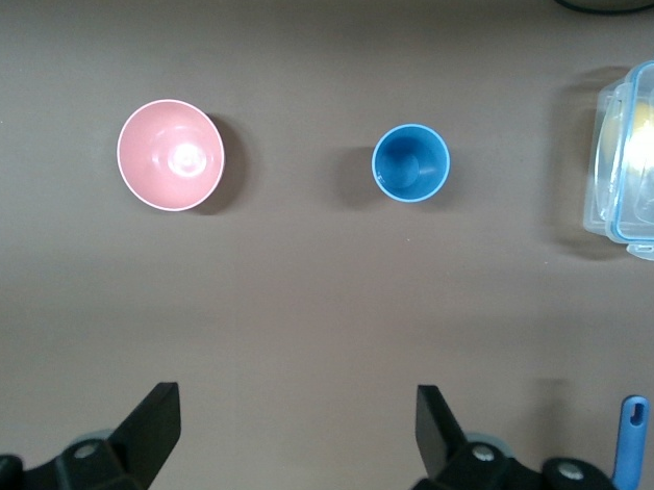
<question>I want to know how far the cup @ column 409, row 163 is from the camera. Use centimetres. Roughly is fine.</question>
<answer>Estimated at 53 centimetres.</answer>
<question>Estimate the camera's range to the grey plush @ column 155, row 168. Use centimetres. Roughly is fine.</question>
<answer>I can't spot any grey plush.</answer>
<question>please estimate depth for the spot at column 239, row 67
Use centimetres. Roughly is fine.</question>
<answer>Somewhere near 53 centimetres.</answer>
